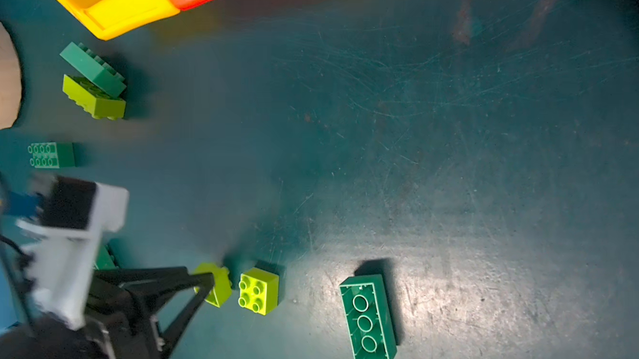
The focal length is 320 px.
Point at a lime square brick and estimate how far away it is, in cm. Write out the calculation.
Location: (257, 282)
Endpoints: (240, 290), (277, 292)
Span in pixels = √((277 - 240)² + (292 - 290)²) = 37 px
True span ≈ 3.6 cm
Distance from the camera = focal length · true span / span in pixels = 320 · 3.6 / 37 = 31.1 cm
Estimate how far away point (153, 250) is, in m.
0.39
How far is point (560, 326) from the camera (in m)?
0.22
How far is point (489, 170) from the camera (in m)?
0.22
